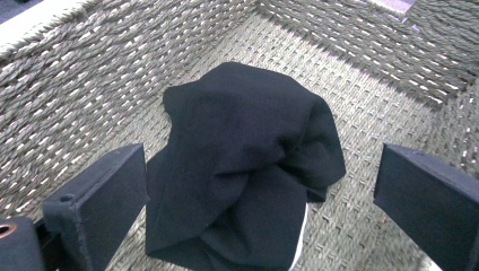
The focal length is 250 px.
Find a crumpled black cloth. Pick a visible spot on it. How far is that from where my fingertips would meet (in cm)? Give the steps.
Where the fingertips would meet: pixel (258, 149), depth ~ 11.2 cm
Crumpled black cloth: pixel (243, 164), depth ~ 13.7 cm
Forward = object depth - fingertip depth = 13.7 - 11.2 = 2.5 cm
Right of the fingertips ~ -0.6 cm
Down from the fingertips ~ 1.0 cm
Total distance = sqrt(forward**2 + right**2 + down**2) = sqrt(2.5**2 + (-0.6)**2 + 1.0**2) = 2.8 cm
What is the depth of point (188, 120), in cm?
18.5
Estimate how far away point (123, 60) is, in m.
0.20
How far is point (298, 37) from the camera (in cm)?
30.4
